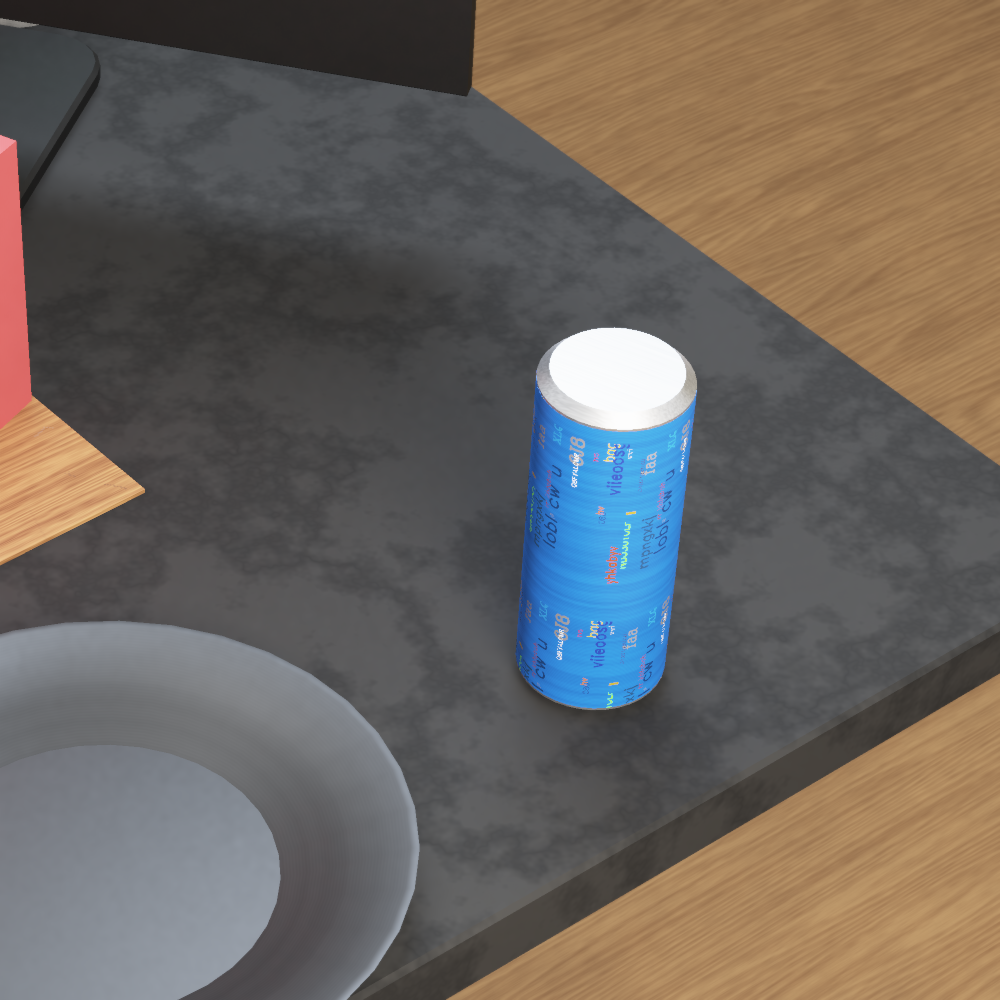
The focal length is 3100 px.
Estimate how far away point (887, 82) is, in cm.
271.8
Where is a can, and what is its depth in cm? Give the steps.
Position in the image: (603, 516)
Edge pixels: (526, 513), (680, 524)
Apparent size = sqrt((680 - 526)^2 + (524 - 513)^2) = 154 px
True size: about 5.2 cm
Depth = focal length * true size / apparent size = 3100 * 5.2 / 154 = 104.7 cm
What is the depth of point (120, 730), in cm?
105.9
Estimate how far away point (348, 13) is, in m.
1.24
